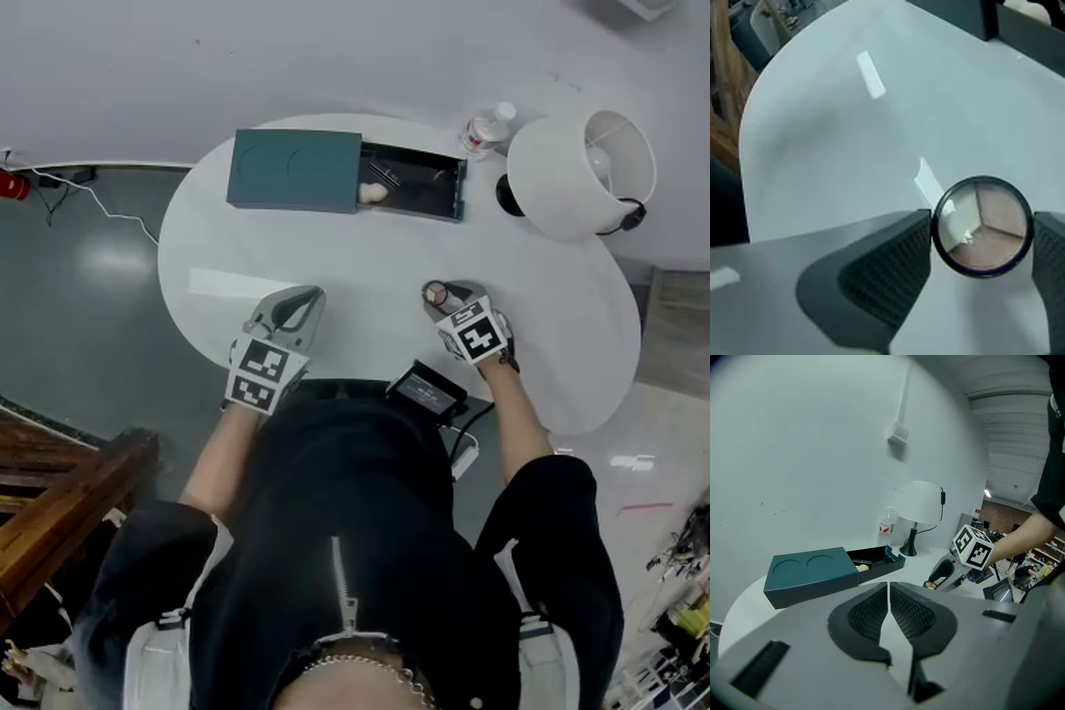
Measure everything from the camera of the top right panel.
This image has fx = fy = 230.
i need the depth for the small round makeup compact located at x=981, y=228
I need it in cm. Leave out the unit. 10.7
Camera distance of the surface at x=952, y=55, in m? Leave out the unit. 0.237
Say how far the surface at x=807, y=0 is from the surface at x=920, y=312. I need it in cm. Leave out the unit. 435.2
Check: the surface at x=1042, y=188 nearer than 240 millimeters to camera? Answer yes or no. yes
